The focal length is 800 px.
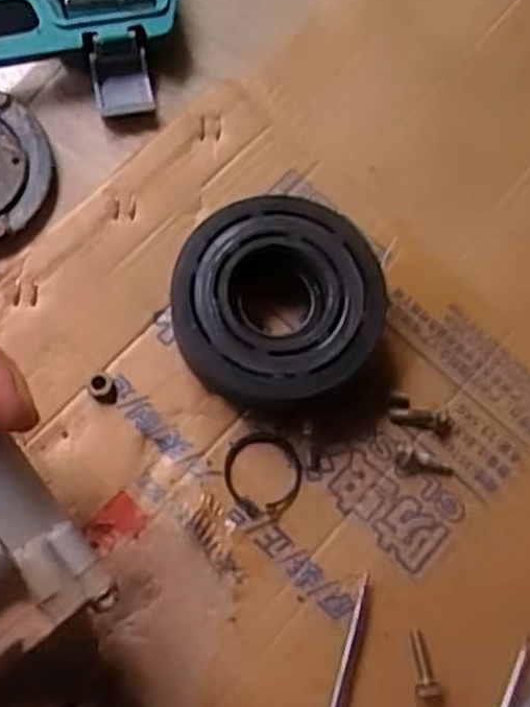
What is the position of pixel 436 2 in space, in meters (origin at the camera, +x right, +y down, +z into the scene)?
(0.102, -0.209, 0.482)

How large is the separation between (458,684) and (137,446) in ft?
0.605

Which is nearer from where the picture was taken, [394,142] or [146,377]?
[146,377]

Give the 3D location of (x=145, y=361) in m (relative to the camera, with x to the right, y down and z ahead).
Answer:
(-0.061, 0.004, 0.405)

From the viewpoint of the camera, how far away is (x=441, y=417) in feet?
1.338

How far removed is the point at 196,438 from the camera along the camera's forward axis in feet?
1.304

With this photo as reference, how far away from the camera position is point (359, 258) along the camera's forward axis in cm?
39.4

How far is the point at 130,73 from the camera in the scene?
17.94 inches

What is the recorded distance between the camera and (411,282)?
0.433 m

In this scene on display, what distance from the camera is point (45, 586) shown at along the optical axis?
0.260m

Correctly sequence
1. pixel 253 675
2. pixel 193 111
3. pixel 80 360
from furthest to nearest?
1. pixel 193 111
2. pixel 80 360
3. pixel 253 675

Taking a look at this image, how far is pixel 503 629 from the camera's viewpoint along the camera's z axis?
0.379m

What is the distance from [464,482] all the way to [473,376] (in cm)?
5.5

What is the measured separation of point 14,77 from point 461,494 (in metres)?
0.338

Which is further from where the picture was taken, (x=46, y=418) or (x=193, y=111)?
(x=193, y=111)

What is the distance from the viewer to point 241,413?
1.320 ft

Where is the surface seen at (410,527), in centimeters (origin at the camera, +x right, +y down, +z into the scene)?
(7.0, 8.4, 39.3)

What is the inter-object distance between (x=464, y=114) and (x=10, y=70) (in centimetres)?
26.0

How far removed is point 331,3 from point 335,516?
306 millimetres

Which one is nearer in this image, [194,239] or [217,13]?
[194,239]

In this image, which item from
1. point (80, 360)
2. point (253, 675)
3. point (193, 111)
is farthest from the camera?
point (193, 111)

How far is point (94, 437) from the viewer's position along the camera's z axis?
39.2cm

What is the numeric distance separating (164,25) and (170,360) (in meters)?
0.198
